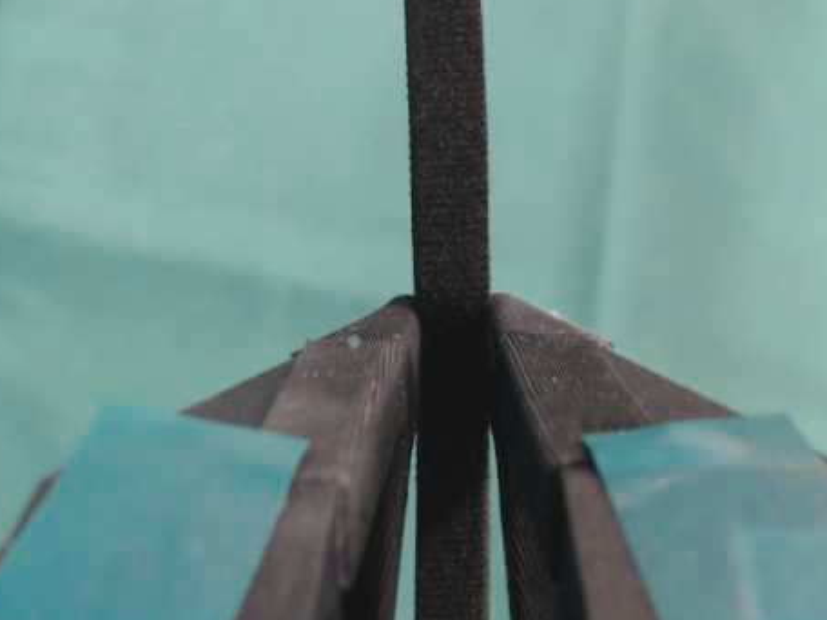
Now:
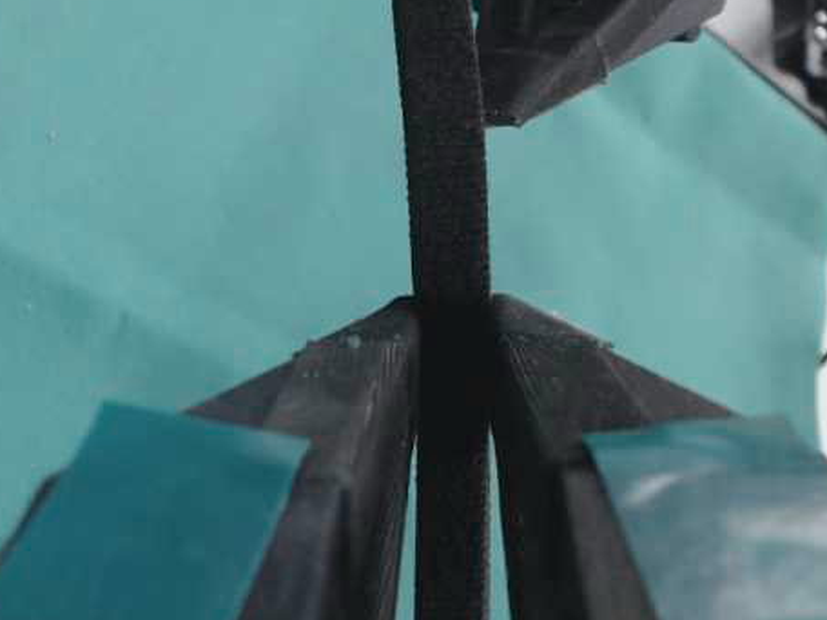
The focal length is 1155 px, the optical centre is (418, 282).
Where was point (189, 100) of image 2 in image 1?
[297, 48]
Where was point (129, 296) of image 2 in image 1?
[290, 269]
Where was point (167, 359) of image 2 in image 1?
[343, 320]
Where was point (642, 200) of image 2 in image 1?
out of view
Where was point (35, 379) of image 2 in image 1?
[222, 379]
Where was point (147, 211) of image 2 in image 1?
[285, 177]
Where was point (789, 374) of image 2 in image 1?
out of view
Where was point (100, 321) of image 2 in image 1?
[268, 303]
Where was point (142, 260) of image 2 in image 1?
[293, 228]
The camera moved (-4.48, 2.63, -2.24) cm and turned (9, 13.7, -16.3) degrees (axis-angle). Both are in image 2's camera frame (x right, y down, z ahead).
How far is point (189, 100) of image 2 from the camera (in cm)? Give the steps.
In image 1: (297, 48)
Lens distortion: small
Without the rotation = (297, 48) rotated by (-9, -13.7, 16.3) degrees = (63, 159)
Disparity in x = 63 - 189 = -126 px
Pixels from centre = 63 - 418 = -355 px
Depth = (focal length * move right - pixels from centre * move ahead) / disparity = (1155 * (-4.48) - (-355) * (-2.24)) / (-126) = (-5174.4 - 795.2) / (-126) = -5969.6 / (-126) = 47.4 cm
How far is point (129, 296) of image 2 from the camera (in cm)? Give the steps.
In image 1: (290, 269)
Lens distortion: small
Without the rotation = (290, 269) rotated by (-9, -13.7, 16.3) degrees = (-19, 375)
Disparity in x = -19 - 129 = -148 px
Pixels from centre = -19 - 418 = -437 px
Depth = (focal length * move right - pixels from centre * move ahead) / disparity = (1155 * (-4.48) - (-437) * (-2.24)) / (-148) = (-5174.4 - 978.88) / (-148) = -6153.28 / (-148) = 41.6 cm
